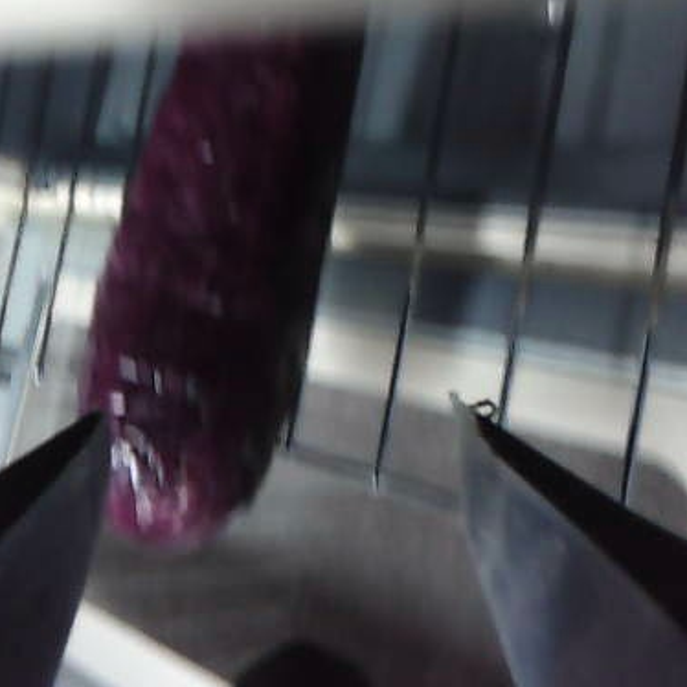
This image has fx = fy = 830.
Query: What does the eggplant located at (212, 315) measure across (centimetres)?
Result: 4.3 cm, roughly.
